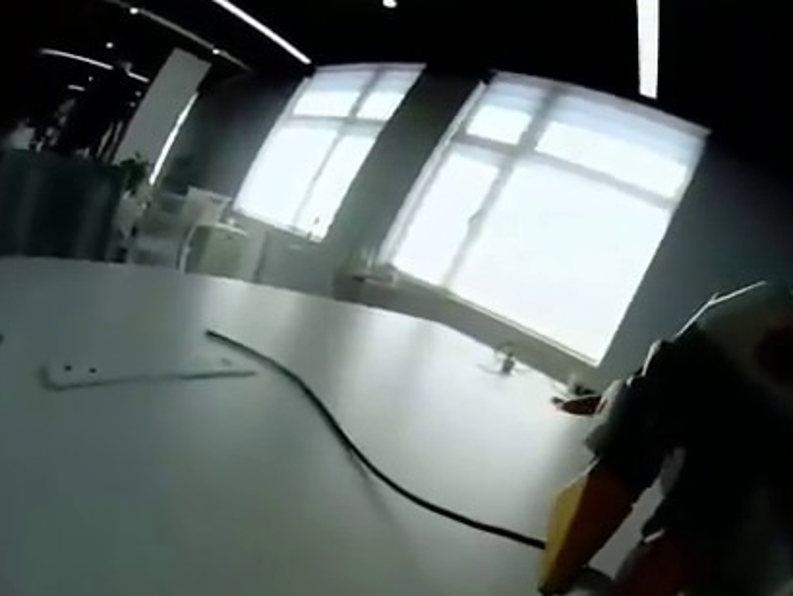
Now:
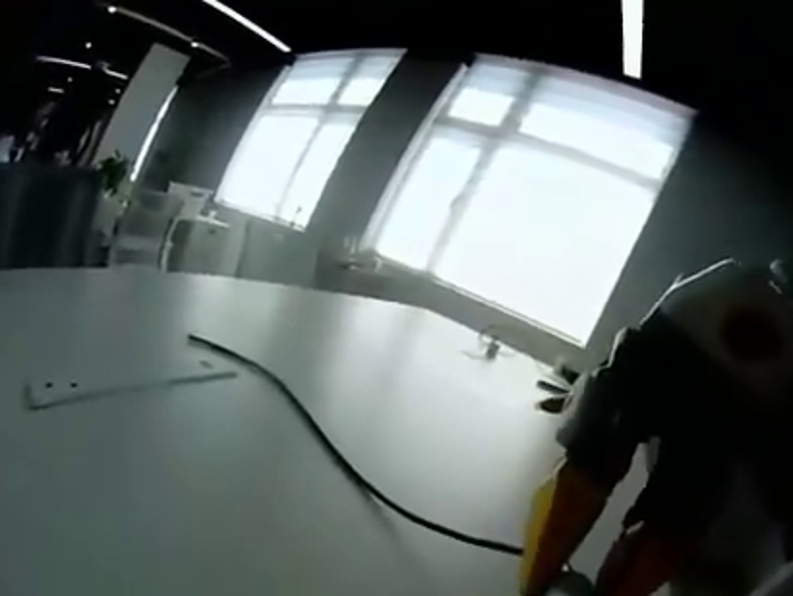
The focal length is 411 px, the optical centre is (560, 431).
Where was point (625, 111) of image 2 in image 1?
[641, 131]
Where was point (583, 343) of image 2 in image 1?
[596, 362]
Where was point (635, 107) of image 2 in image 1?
[650, 127]
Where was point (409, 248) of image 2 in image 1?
[425, 263]
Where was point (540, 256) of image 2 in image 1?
[556, 274]
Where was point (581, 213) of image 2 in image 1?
[597, 233]
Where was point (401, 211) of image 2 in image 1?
[418, 226]
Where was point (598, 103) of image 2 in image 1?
[615, 122]
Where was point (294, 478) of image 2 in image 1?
[311, 470]
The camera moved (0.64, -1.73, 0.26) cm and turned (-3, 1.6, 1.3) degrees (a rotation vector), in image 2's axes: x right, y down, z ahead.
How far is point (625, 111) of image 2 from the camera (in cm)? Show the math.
In image 1: (641, 131)
Lens distortion: too large to triangulate
Estimated depth ≈ 206.6 cm
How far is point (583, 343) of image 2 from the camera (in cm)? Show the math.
In image 1: (596, 362)
Lens distortion: small
Without the rotation = (596, 362) rotated by (3, -1.6, -1.3) degrees = (583, 339)
Parallax in y = 339 − 343 = -4 px, too small to triangulate
Estimated depth ≈ 230.7 cm
